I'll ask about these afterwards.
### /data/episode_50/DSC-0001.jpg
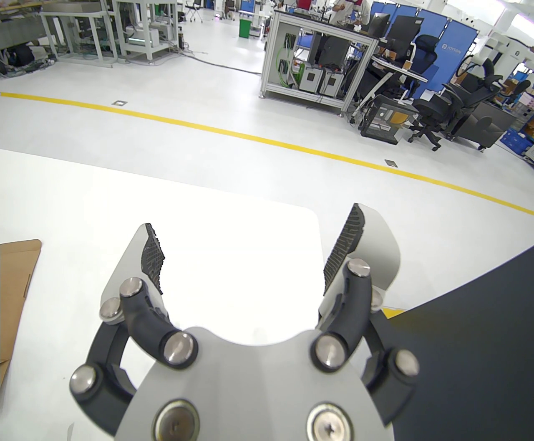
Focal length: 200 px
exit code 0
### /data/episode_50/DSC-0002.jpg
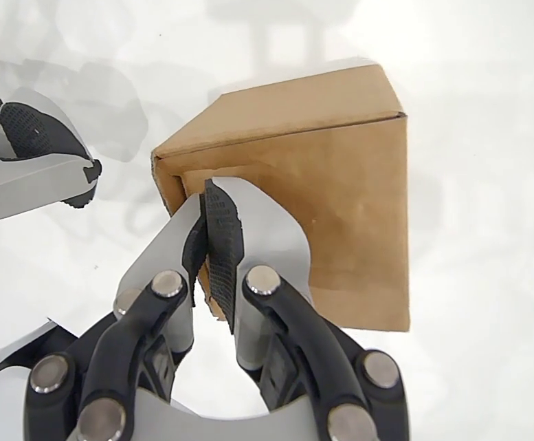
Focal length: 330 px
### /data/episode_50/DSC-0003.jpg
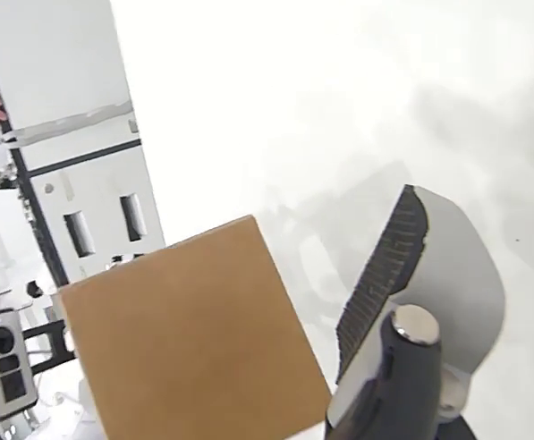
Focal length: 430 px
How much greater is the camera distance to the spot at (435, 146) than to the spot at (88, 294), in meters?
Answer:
0.04
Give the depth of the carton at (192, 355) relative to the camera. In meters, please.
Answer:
0.16
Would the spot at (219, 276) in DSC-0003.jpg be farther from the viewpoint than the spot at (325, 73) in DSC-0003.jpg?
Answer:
nope
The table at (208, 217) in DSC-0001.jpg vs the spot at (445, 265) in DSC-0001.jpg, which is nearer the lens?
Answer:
table at (208, 217) in DSC-0001.jpg
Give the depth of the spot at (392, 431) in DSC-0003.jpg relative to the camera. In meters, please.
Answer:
0.07
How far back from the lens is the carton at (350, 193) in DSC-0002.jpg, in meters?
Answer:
0.11
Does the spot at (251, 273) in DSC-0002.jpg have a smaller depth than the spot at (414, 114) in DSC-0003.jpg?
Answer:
yep
